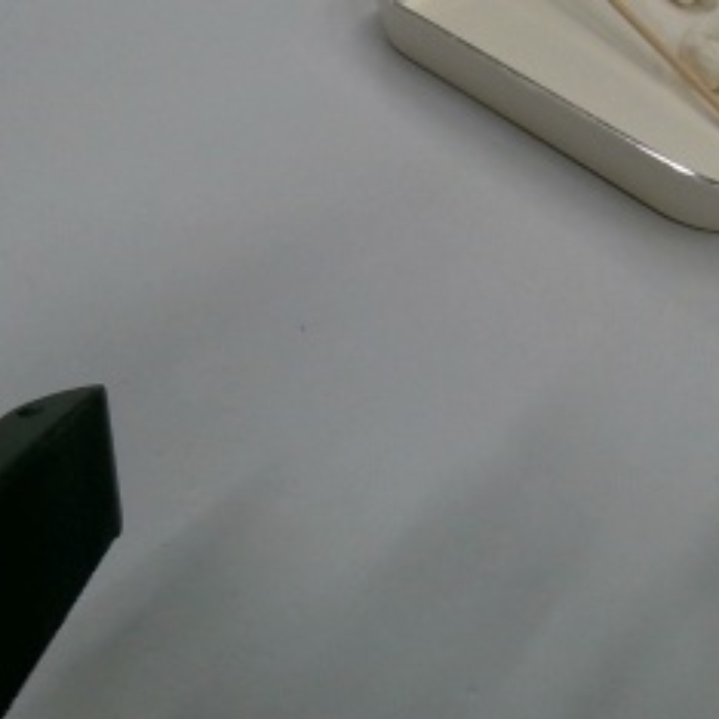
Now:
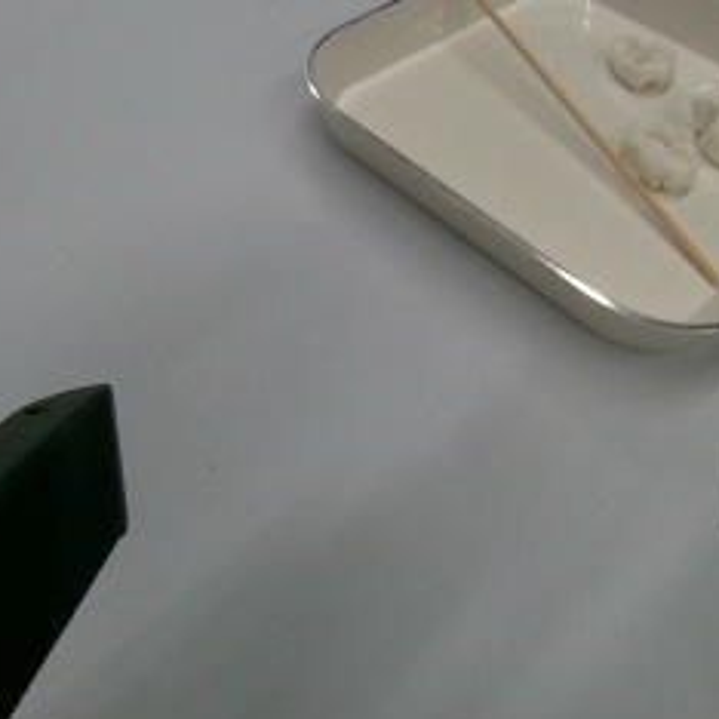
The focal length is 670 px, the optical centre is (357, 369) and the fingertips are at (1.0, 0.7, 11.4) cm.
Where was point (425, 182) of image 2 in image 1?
[497, 70]
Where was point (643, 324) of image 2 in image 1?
out of view
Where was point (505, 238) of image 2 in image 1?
[582, 117]
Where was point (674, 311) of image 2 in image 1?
out of view
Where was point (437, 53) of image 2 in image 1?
out of view
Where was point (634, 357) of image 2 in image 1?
[711, 239]
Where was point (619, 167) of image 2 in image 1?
[678, 69]
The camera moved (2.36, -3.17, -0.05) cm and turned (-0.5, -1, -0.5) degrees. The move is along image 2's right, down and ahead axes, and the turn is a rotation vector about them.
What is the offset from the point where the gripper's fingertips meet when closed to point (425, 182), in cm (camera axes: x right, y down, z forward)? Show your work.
In image 1: (497, 70)
Lens distortion: small
Without the rotation = (497, 70) rotated by (0.5, 1, 0.5) degrees = (512, 63)
Shift in y = 63 - 182 = -119 px
Pixels from centre = 63 - 369 = -306 px
Depth = (focal length × move down - pixels from centre × move ahead) / shift = (670 × (-3.17) - (-306) × (-0.05)) / (-119) = (-2123.9 - 15.3) / (-119) = -2139.2 / (-119) = 18.0 cm
Right of the camera = (x - centre x) × depth / focal length = (425 - 357) × 18.0 / 670 = 1.8 cm
Down from the camera = (y - centre y) × depth / focal length = (182 - 369) × 18.0 / 670 = -5.0 cm
Offset = (right, down, depth) - fingertips = (1.8, -5.0, 18.0) - (1.0, 0.7, 11.4) = (0.8, -5.7, 6.6) cm
Between the fingers? no
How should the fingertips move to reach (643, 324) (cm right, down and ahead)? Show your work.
In image 1: out of view, so can't triangulate
Estimated depth ≈ 15.2 cm
Right of the camera = (x - centre x) × depth / focal length = (643 - 357) × 15.2 / 670 = 6.5 cm
Down from the camera = (y - centre y) × depth / focal length = (324 - 369) × 15.2 / 670 = -1.0 cm
Offset = (right, down, depth) - fingertips = (6.5, -1.0, 15.2) - (1.0, 0.7, 11.4) = (5.5, -1.7, 3.8) cm
Between the fingers? no
